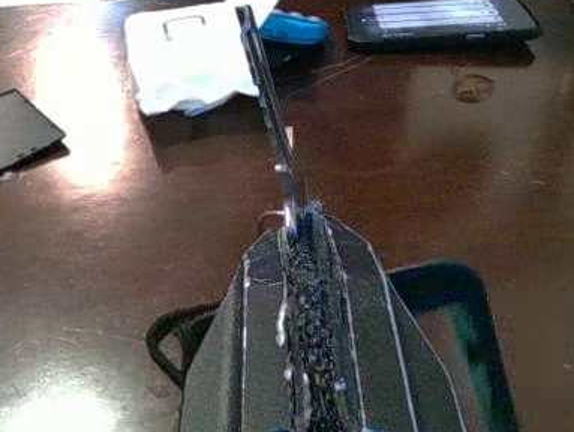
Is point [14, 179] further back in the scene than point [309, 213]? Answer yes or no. Yes
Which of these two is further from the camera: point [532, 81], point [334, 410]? I'd go with point [532, 81].
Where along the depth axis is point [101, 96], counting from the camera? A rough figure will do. 0.45 metres or so.
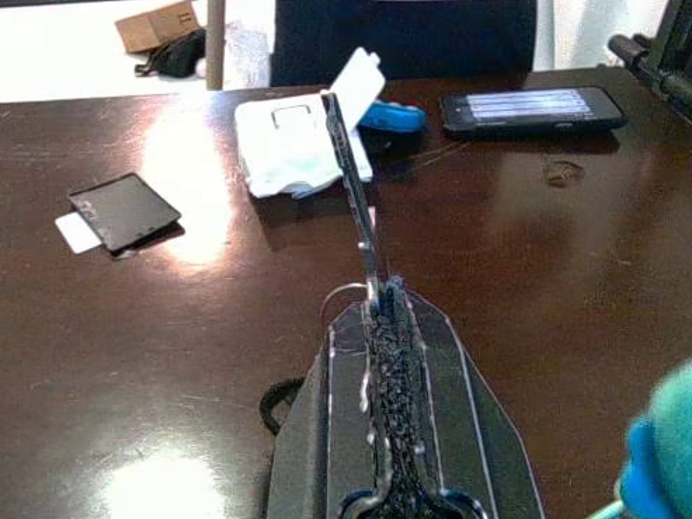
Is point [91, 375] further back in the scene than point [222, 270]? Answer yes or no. No
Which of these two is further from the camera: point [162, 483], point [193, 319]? I'd go with point [193, 319].
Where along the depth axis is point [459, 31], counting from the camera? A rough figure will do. 0.63 metres or so.
